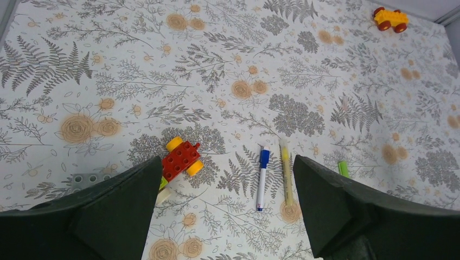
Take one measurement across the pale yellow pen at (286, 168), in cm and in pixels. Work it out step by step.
True span ≈ 11.8 cm
Edge pixels: (283, 140), (290, 205)
Apparent span = sqrt((290 - 283)^2 + (205 - 140)^2) = 65 px
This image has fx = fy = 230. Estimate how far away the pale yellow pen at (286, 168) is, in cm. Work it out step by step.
Distance from the camera = focal length * true span / apparent span = 230 * 11.8 / 65 = 41.8 cm
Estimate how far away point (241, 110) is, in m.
0.43
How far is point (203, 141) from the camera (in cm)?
39.4
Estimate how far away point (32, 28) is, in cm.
36.3
